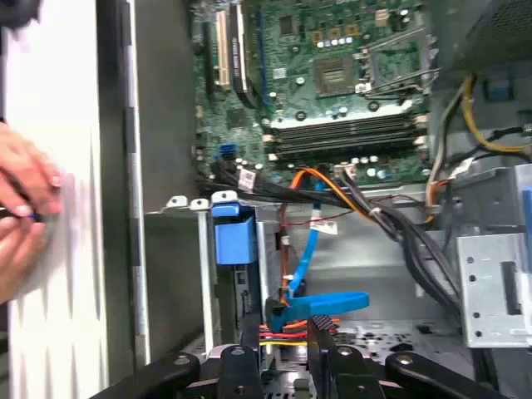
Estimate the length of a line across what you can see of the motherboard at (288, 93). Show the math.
Actual size ≈ 24.1 cm
Opposite edges: (195, 93), (427, 93)
Apparent size = 427 - 195 = 232 px
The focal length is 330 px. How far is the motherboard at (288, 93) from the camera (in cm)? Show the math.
Depth = focal length × actual size / apparent size = 330 × 24.1 / 232 = 34.3 cm
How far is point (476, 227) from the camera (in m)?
0.233
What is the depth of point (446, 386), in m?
0.093
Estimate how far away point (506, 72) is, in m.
0.326
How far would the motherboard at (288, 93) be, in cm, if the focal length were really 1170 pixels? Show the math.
Depth = focal length × actual size / apparent size = 1170 × 24.1 / 232 = 121.5 cm
